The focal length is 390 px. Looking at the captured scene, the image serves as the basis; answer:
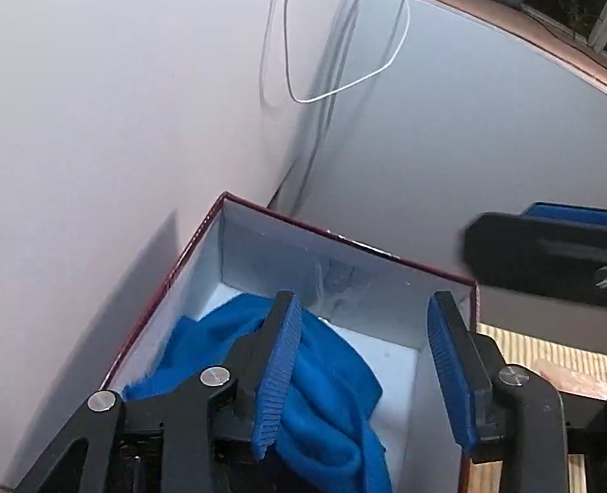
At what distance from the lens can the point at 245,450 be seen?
0.074 metres

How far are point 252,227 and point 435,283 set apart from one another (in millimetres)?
132

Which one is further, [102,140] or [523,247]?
[102,140]

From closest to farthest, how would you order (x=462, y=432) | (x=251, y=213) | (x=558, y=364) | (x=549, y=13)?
(x=462, y=432)
(x=251, y=213)
(x=558, y=364)
(x=549, y=13)

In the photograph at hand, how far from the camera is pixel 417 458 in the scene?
0.224 metres

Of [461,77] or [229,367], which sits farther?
[461,77]

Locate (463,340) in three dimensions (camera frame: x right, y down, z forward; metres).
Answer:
(0.038, 0.024, 0.089)

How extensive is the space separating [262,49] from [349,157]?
38.3 cm

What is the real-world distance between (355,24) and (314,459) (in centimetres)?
53.2

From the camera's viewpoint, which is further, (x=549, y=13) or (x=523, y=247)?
(x=549, y=13)

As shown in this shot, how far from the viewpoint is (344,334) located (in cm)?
32.4

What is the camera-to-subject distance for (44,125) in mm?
116

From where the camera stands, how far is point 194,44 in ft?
0.625

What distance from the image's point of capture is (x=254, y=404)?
0.080m

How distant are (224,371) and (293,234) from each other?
181 millimetres

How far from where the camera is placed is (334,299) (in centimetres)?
30.6

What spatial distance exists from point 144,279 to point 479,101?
0.507 metres

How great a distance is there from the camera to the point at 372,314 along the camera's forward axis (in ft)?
0.998

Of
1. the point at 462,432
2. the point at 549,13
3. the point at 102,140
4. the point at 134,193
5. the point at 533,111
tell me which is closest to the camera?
the point at 462,432

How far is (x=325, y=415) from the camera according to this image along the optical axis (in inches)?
8.38

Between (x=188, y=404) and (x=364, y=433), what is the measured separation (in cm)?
14.6

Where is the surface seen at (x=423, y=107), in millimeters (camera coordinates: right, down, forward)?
(180, -211, 550)

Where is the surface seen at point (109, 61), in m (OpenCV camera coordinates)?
(-0.083, -0.072, 0.134)
